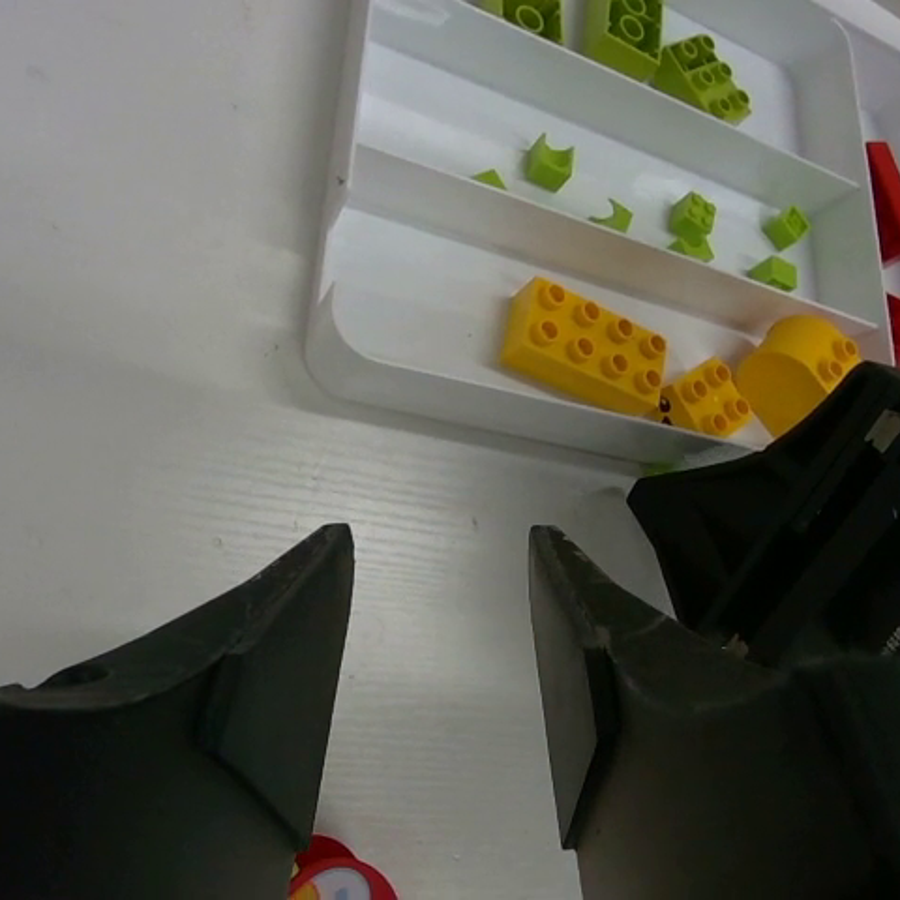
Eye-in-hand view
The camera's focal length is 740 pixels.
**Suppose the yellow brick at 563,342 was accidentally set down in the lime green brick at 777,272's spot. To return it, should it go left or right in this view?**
left

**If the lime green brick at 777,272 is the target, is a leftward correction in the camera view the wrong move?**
yes

